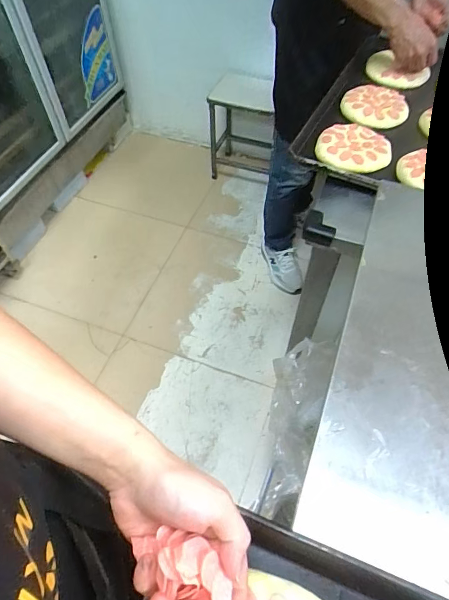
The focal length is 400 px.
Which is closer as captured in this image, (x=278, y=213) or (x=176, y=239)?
(x=278, y=213)

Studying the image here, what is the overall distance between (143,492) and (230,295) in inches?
53.00

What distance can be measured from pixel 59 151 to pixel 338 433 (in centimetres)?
167.8

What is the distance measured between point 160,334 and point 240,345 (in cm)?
30.0

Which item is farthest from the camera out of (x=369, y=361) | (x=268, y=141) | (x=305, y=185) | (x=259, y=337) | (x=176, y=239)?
(x=268, y=141)

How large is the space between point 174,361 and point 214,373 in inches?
5.98

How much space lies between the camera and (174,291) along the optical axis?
1.582 meters

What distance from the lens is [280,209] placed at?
1.452 metres

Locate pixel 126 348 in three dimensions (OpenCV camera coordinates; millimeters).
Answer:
(-361, 176, 1465)

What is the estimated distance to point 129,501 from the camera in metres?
0.262

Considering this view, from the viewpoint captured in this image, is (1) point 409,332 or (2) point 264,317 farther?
(2) point 264,317

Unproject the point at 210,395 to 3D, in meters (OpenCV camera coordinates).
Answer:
(-0.047, 0.327, 1.368)

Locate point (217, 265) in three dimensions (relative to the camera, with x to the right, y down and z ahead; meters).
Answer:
(-0.030, -0.144, 1.667)

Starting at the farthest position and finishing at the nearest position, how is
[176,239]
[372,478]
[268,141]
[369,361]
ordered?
1. [268,141]
2. [176,239]
3. [369,361]
4. [372,478]

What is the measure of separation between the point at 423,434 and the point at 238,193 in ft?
5.490

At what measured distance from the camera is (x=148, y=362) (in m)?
1.438

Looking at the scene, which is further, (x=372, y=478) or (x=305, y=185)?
(x=305, y=185)

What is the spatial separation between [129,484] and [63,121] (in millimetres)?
1718

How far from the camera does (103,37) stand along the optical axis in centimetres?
174.7

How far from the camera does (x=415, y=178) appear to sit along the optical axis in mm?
775

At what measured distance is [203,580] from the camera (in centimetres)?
24.3

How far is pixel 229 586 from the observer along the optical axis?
0.255 m

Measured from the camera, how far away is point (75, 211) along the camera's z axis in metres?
1.823
